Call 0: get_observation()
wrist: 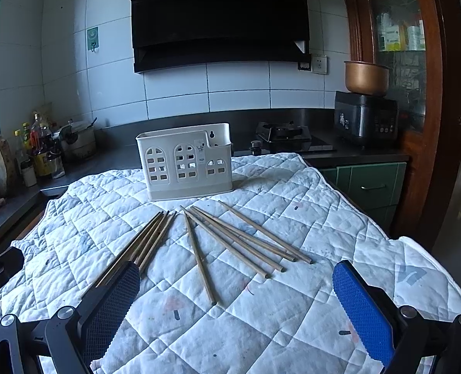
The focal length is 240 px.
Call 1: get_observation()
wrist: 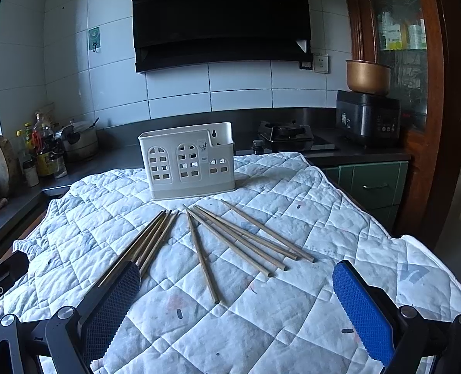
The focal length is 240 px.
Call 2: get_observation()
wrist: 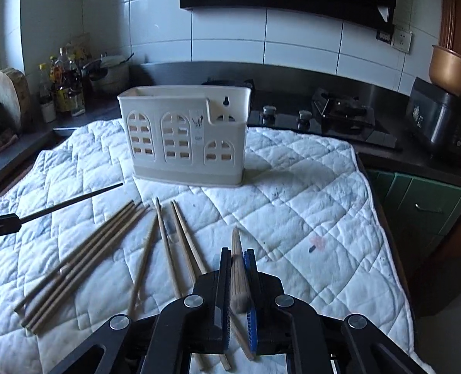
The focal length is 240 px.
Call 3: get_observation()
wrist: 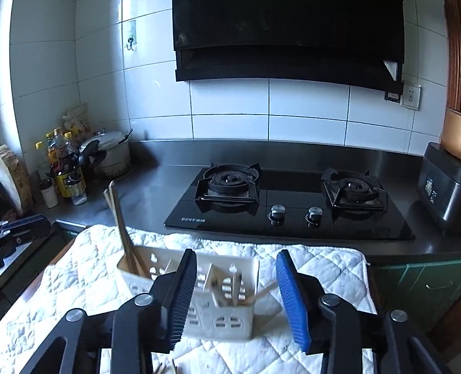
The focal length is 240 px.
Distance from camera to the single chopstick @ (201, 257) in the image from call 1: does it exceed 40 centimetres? Nope
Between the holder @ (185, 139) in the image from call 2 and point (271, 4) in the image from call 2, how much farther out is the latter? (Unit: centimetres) Roughly 40.2 centimetres.
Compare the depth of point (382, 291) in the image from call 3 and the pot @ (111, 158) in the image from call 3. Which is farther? The pot @ (111, 158) in the image from call 3 is more distant.
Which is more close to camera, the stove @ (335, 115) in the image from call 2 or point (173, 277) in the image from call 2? I'd say point (173, 277) in the image from call 2.
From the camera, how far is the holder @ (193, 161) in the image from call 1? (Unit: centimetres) The camera is 48.7 centimetres from the holder @ (193, 161) in the image from call 1.
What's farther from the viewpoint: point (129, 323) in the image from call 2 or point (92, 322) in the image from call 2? Point (92, 322) in the image from call 2 sits farther back.
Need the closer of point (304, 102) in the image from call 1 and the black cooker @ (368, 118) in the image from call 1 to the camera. The black cooker @ (368, 118) in the image from call 1 sits closer.
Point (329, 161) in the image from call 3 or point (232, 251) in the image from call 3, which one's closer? Point (232, 251) in the image from call 3 sits closer.
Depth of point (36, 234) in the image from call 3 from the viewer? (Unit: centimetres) Somewhere near 16.6 centimetres.
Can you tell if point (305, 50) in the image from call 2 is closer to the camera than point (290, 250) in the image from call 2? Nope
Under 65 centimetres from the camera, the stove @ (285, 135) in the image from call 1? Nope
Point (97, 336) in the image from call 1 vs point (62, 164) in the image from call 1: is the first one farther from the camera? Nope
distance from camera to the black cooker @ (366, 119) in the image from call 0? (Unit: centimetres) Looks like 84.8 centimetres.
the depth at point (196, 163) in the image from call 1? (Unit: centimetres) About 49.1 centimetres.
